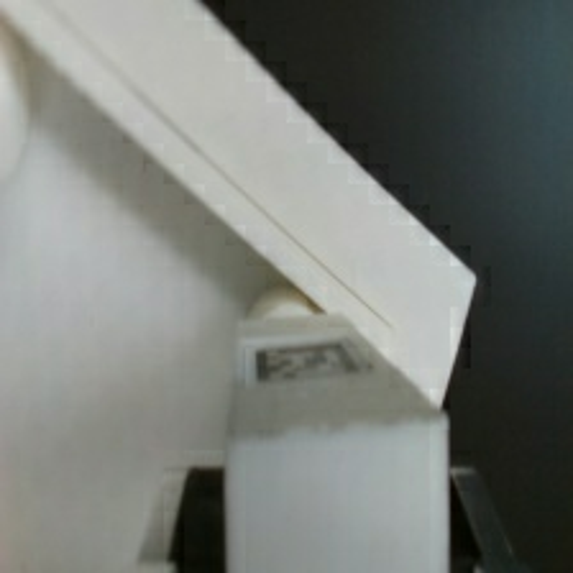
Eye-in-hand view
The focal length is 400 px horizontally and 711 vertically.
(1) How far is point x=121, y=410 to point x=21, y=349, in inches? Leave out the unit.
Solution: 1.4
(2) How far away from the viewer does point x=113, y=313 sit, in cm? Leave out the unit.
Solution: 14.3
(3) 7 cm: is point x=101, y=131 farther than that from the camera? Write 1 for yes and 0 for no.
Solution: 1
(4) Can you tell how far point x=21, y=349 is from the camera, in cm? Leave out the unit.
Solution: 14.2
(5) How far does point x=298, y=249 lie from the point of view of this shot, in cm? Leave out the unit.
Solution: 12.2
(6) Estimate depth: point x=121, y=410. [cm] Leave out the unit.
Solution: 14.5
